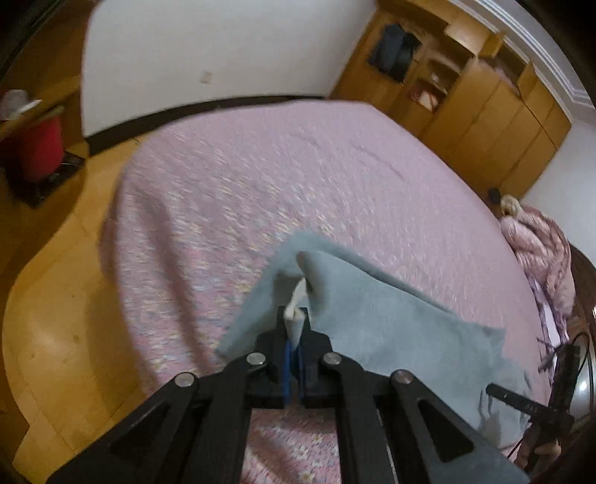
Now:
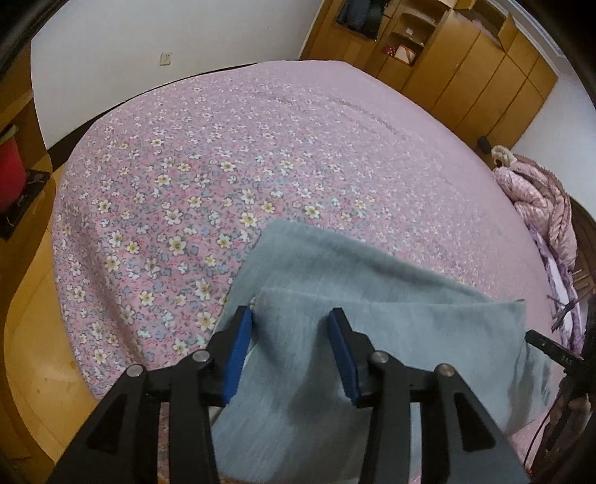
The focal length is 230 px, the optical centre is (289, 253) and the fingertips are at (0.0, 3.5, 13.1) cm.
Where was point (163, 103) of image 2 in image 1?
[220, 129]
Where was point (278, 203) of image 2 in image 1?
[303, 220]
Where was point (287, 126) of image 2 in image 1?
[314, 165]
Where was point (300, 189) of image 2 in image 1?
[318, 214]
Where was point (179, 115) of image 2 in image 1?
[234, 143]
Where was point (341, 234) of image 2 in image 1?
[343, 248]
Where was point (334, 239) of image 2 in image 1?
[338, 249]
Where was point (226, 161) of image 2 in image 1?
[270, 186]
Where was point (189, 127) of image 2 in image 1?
[243, 154]
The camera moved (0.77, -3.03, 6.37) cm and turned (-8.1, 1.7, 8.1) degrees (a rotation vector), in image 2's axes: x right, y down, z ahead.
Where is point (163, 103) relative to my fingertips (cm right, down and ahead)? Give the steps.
In image 1: (220, 129)
Lens distortion: too large to triangulate
Estimated depth ≈ 17.6 cm
Right of the camera ≈ -13.2 cm
Down from the camera ≈ -15.8 cm
From the fingertips = (right, down, depth) - fingertips = (-13.2, -15.8, 17.6) - (0.0, 3.5, 13.1) = (-13.2, -19.3, 4.5) cm
If I closed now, would that point be between the fingertips? no
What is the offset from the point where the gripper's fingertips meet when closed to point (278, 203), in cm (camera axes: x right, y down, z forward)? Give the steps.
In image 1: (303, 220)
Lens distortion: small
Without the rotation = (303, 220) rotated by (8.1, -1.7, -8.1) degrees = (289, 185)
Parallax in y = 185 - 203 = -18 px
Pixels from centre = 185 - 253 = -68 px
Depth = (focal length · move down - pixels from centre · move ahead) / parallax = (230 · (-3.03) - (-68) · 6.37) / (-18) = (-696.9 - (-433.16)) / (-18) = -263.74 / (-18) = 14.7 cm
Right of the camera = (x - centre x) · depth / focal length = (278 - 289) · 14.7 / 230 = -0.7 cm
Down from the camera = (y - centre y) · depth / focal length = (203 - 253) · 14.7 / 230 = -3.2 cm
From the fingertips = (right, down, depth) - fingertips = (-0.7, -3.2, 14.7) - (0.0, 3.5, 13.1) = (-0.7, -6.7, 1.6) cm
If I closed now, would that point be between the fingertips? no
